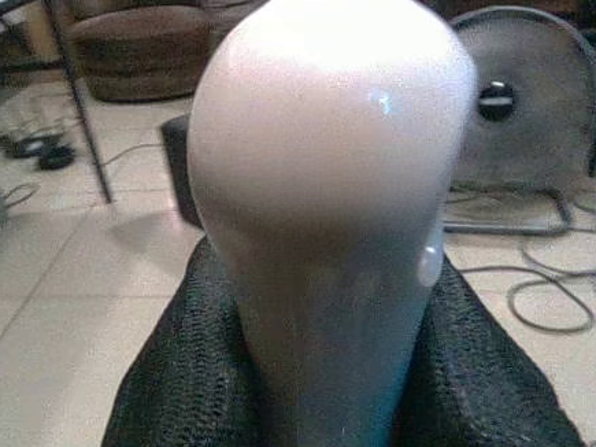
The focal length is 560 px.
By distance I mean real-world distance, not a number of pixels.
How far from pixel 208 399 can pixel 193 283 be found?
1.6 centimetres

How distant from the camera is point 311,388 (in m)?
0.061

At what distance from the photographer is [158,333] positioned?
0.222 feet

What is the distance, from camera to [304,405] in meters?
0.063

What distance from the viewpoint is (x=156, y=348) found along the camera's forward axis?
0.065 m

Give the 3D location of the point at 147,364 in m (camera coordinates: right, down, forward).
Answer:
(-0.018, 0.016, 0.064)

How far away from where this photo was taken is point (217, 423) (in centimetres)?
5.7

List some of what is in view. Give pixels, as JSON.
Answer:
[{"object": "broom handle", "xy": [332, 224]}]

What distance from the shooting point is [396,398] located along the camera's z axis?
0.066 meters

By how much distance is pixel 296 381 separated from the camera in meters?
0.061

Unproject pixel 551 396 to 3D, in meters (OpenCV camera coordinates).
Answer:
(0.029, 0.020, 0.065)

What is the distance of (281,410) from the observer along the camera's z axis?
0.214ft
